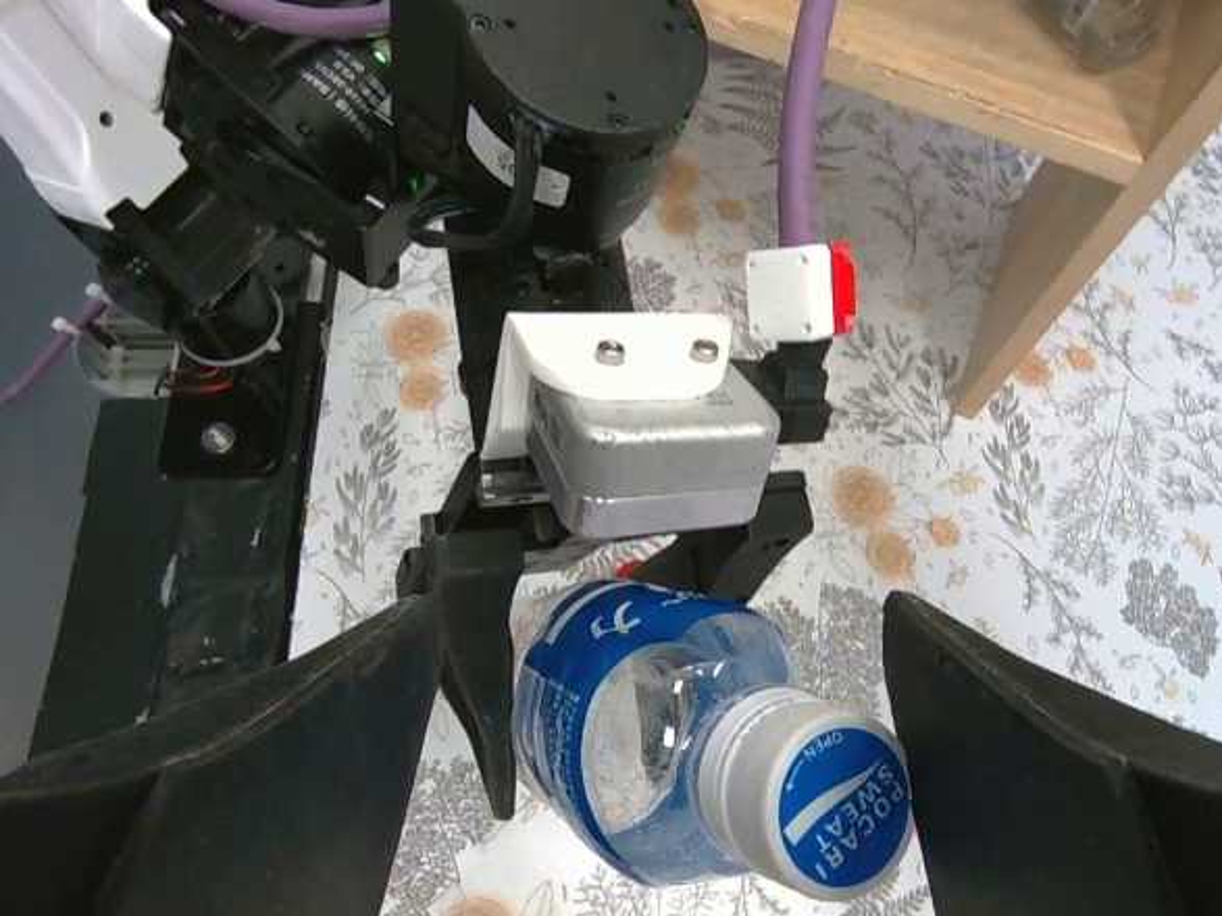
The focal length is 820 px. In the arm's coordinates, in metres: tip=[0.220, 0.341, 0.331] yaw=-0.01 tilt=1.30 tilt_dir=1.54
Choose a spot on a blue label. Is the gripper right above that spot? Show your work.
Blue label: at (844, 806)
Spot straight below the gripper: (652, 646)
Error right in the image ~ 0.027 m
Error up in the image ~ -0.035 m
Image right, in the arm's axes = (cos(yaw), sin(yaw)) = (cos(-0.01), sin(-0.01)) = (1.000, -0.010)
Image up, in the arm's axes = (-sin(yaw), cos(yaw)) = (0.010, 1.000)
Move = error right * image right + error up * image up = 0.027 * (1.000, -0.010) + (-0.035) * (0.010, 1.000) = (0.027, -0.035) m
New position = tip + move = (0.220, 0.341) + (0.027, -0.035) = (0.247, 0.306) m
Length of the move = sqrt(0.027**2 + (-0.035)**2) = 0.044 m
Lined up (within 0.02 m)? 0.044 >= 0.02, so no
